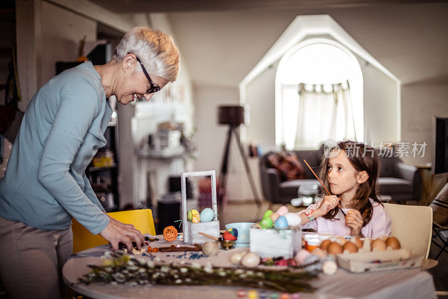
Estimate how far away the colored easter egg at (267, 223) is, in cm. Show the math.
Endpoints: (259, 223), (273, 223)
Physical size ~ 4.4 cm
Apparent size = 273 - 259 = 14 px
Focal length ~ 420 px
Distance from the camera = focal length * physical size / apparent size = 420 * 4.4 / 14 = 132.0 cm
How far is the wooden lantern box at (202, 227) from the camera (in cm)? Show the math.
Endpoints: (197, 171), (202, 244)
Physical size ~ 26.8 cm
Apparent size = sqrt((202 - 197)**2 + (244 - 171)**2) = 73 px
Distance from the camera = focal length * physical size / apparent size = 420 * 26.8 / 73 = 154.2 cm
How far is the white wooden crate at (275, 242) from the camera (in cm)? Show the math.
Endpoints: (249, 241), (301, 243)
Physical size ~ 15.6 cm
Apparent size = sqrt((301 - 249)**2 + (243 - 241)**2) = 52 px
Distance from the camera = focal length * physical size / apparent size = 420 * 15.6 / 52 = 126.0 cm
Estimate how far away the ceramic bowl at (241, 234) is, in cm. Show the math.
Endpoints: (225, 225), (252, 225)
Physical size ~ 9.6 cm
Apparent size = 252 - 225 = 27 px
Distance from the camera = focal length * physical size / apparent size = 420 * 9.6 / 27 = 149.3 cm
